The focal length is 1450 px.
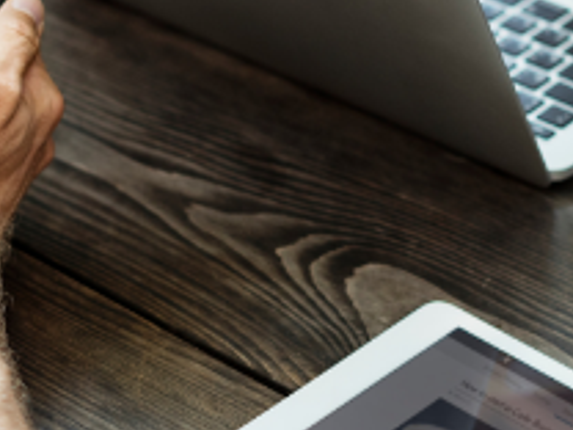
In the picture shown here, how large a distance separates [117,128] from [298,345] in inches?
9.4

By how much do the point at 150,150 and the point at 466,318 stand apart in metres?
0.25

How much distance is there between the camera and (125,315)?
2.66ft

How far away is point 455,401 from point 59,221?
0.89 feet

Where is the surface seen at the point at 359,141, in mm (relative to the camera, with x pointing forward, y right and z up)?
(960, 47, 48)

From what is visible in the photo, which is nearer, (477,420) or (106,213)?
(477,420)

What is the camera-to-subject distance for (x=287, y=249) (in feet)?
2.84

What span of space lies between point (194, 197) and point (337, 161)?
100 millimetres

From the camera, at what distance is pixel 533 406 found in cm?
76

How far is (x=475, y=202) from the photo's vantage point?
0.91 m

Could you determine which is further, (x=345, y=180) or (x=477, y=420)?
(x=345, y=180)

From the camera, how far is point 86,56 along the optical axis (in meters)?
1.03

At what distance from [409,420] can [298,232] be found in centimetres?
17

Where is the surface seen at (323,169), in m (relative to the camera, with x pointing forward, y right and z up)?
(0.93, 0.02, 0.03)

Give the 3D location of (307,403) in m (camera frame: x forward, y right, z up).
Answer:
(0.75, 0.01, -0.10)

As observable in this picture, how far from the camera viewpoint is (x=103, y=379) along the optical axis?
77 centimetres

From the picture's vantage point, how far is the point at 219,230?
0.88 metres

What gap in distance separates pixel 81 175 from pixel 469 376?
29 centimetres

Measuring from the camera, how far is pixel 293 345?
2.61ft

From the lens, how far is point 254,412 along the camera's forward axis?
754 millimetres
